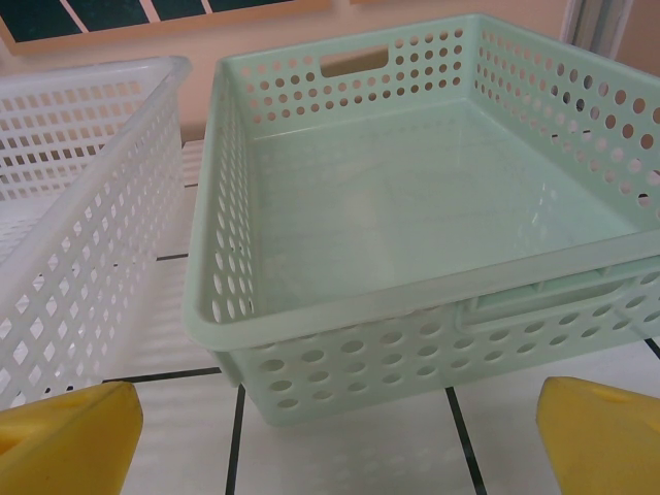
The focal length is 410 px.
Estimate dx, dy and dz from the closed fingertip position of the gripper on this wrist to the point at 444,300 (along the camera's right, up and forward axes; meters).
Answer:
(0.034, 0.019, 0.036)

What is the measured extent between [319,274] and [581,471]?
18.7 cm

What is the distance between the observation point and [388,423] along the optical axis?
180 millimetres

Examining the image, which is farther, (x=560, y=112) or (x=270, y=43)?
(x=270, y=43)

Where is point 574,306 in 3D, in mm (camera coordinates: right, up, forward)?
(95, -21, 156)

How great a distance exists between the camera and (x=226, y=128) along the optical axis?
28.6 cm

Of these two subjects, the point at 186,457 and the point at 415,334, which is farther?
the point at 186,457

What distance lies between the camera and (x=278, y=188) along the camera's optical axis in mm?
339

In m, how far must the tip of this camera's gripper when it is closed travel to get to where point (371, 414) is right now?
0.10

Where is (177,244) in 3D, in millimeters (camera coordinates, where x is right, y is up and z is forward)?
(-107, 5, 287)

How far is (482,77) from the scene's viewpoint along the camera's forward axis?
1.295ft

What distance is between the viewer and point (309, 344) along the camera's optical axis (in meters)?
0.14

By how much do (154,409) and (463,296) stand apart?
157 millimetres

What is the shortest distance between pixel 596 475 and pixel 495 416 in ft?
0.36

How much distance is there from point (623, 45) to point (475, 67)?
0.461 ft

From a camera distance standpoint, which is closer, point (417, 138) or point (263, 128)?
point (417, 138)

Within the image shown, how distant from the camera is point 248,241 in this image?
0.25 meters

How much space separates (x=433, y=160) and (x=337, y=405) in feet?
0.77

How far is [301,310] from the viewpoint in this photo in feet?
0.42

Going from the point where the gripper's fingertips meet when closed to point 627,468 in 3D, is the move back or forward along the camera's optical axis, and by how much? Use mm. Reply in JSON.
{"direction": "back", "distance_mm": 26}

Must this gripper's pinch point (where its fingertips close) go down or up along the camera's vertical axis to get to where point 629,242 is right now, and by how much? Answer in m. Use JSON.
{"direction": "up", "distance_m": 0.037}

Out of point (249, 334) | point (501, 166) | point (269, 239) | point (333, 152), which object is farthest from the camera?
point (333, 152)

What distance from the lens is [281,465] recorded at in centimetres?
17.2

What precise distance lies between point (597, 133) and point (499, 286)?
202 millimetres

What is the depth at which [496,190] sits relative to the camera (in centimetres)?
29.7

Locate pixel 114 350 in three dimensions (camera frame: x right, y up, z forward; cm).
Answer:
(-11.7, -5.3, 21.9)

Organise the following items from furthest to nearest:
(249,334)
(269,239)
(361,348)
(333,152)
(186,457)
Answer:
(333,152)
(269,239)
(186,457)
(361,348)
(249,334)
